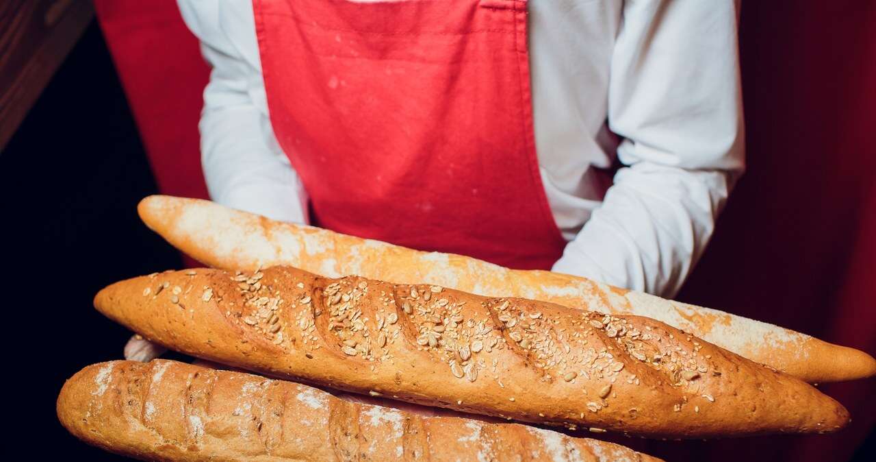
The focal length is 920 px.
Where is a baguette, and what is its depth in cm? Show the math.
Location: (468, 351)
Opposite edges: (94, 298), (846, 414)
Apparent size = √((846 − 94)² + (414 − 298)²) = 761 px
Actual size ≈ 51.0 cm
Depth = focal length × actual size / apparent size = 920 × 51.0 / 761 = 61.7 cm
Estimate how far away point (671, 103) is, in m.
0.702
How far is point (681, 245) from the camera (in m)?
0.755
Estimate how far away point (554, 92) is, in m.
0.710
